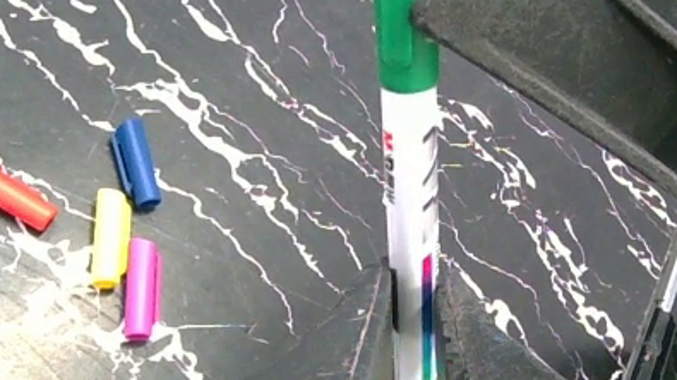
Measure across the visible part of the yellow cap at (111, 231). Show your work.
Physical size ≈ 4.4 cm
Edges: (107, 290), (115, 189)
Size in pixels = √((115 − 107)² + (290 − 189)²) = 101 px
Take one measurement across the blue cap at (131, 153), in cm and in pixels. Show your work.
Physical size ≈ 4.4 cm
Edges: (123, 120), (146, 213)
Size in pixels = √((146 − 123)² + (213 − 120)²) = 96 px
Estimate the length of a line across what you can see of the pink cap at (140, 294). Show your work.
Physical size ≈ 4.4 cm
Edges: (138, 343), (143, 239)
Size in pixels = √((143 − 138)² + (343 − 239)²) = 104 px
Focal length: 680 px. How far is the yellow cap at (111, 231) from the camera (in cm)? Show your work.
Depth = focal length × physical size ÷ size in pixels = 680 × 4.4 ÷ 101 = 29.6 cm
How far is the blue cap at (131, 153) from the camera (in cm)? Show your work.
Depth = focal length × physical size ÷ size in pixels = 680 × 4.4 ÷ 96 = 31.2 cm
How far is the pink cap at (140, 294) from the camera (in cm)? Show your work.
Depth = focal length × physical size ÷ size in pixels = 680 × 4.4 ÷ 104 = 28.8 cm
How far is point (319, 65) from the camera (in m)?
0.409
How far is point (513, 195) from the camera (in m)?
0.465
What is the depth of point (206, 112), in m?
0.347
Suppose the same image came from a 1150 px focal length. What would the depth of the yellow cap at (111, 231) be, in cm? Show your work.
Depth = focal length × physical size ÷ size in pixels = 1150 × 4.4 ÷ 101 = 50.1 cm
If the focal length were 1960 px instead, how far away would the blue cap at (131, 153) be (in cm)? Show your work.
Depth = focal length × physical size ÷ size in pixels = 1960 × 4.4 ÷ 96 = 89.8 cm
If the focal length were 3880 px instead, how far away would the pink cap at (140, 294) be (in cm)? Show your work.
Depth = focal length × physical size ÷ size in pixels = 3880 × 4.4 ÷ 104 = 164.2 cm
